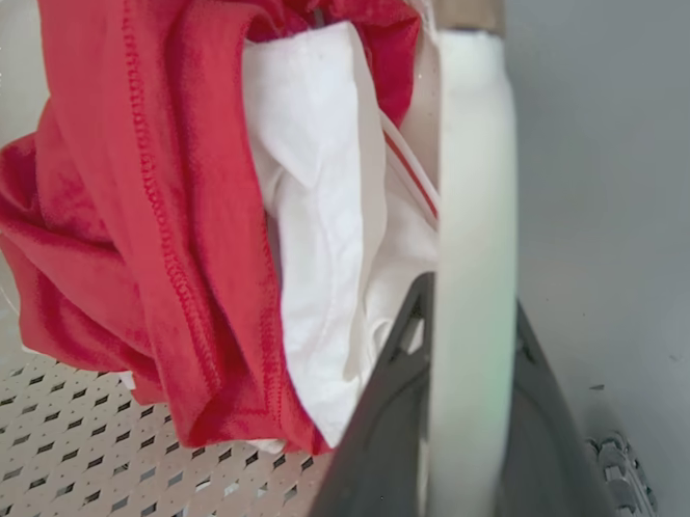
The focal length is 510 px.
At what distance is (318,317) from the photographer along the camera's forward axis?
156mm

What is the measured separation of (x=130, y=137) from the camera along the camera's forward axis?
0.155 metres

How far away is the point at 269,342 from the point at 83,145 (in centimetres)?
8.1

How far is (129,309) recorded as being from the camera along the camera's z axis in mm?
190

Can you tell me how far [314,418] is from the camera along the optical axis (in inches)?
6.66

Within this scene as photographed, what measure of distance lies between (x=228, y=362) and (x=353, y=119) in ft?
0.286

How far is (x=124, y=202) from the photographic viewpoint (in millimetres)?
160

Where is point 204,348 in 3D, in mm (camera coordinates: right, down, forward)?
(-42, 27, 167)

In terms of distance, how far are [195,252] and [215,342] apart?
28mm

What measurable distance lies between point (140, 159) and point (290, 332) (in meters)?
0.064

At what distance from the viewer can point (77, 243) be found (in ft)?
0.654

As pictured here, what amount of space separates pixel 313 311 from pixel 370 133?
56 millimetres

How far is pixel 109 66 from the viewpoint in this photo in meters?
0.155

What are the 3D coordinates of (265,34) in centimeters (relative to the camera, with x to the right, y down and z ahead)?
(-2.6, -7.5, 17.9)

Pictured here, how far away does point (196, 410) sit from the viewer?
0.176 metres

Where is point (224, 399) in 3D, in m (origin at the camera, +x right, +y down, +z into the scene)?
(-0.039, 0.047, 0.181)

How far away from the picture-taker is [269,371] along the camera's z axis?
16.9cm
